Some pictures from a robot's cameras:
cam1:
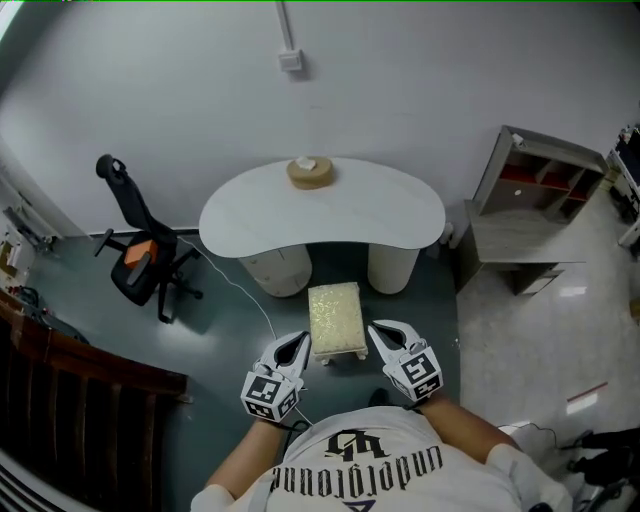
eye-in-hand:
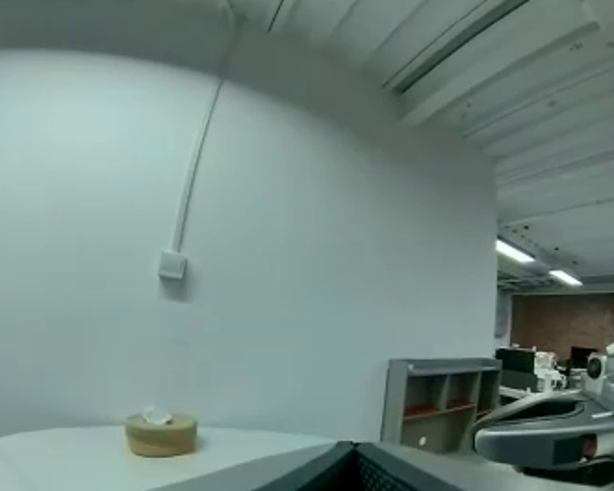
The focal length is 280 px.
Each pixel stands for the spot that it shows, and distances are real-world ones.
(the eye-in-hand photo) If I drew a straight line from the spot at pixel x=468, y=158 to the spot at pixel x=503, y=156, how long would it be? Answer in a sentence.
distance from the spot at pixel x=468, y=158 to the spot at pixel x=503, y=156 is roughly 0.43m
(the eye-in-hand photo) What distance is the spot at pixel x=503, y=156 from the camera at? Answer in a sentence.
Along the camera's viewing axis, the spot at pixel x=503, y=156 is 2.04m out.
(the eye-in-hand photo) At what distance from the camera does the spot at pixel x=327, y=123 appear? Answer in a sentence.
The range from the camera to the spot at pixel x=327, y=123 is 1.46m.
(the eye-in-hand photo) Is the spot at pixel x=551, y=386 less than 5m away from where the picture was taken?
Yep
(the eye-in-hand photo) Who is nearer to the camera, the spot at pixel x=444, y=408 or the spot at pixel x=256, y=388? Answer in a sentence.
Comparing how far the spot at pixel x=444, y=408 and the spot at pixel x=256, y=388 are from the camera, the nearer is the spot at pixel x=256, y=388.
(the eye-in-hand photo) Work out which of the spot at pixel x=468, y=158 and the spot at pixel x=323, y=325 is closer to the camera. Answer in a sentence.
Of the spot at pixel x=323, y=325 and the spot at pixel x=468, y=158, the one nearer the lens is the spot at pixel x=323, y=325.
